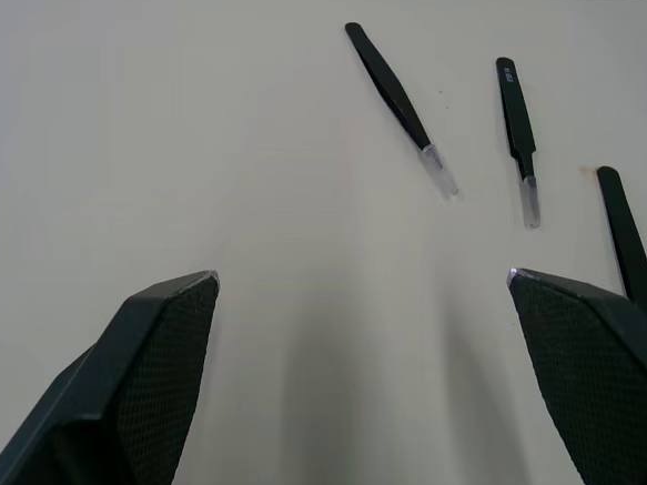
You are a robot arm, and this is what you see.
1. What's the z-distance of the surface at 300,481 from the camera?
108 millimeters
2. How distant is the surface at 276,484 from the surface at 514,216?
118 millimeters
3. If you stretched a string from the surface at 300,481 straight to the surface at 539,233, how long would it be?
113 millimeters
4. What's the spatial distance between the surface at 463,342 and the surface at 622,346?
68 millimeters
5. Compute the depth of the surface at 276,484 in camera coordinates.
106 millimeters
